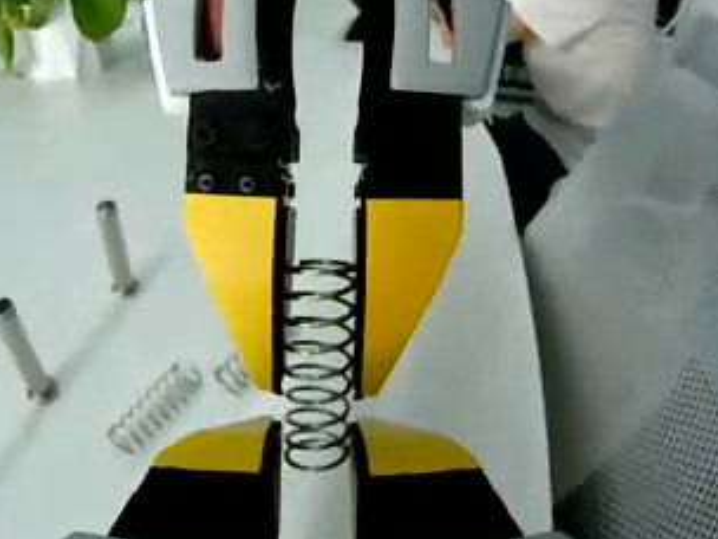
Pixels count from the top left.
Determine whether the spot at (109, 221) or the loose spring at (152, 407) is closer to the camera.

the loose spring at (152, 407)

Is the spot at (667, 213) nearer to the point the photo was taken from than the spot at (168, 36)?

nope

farther from camera: the spot at (619, 57) or the spot at (76, 336)?

the spot at (619, 57)

What's the length of the vector from the spot at (664, 211) to the spot at (168, 36)?

about 25cm

Tell me the distance from the viewpoint to the spot at (664, 211).

about 23cm

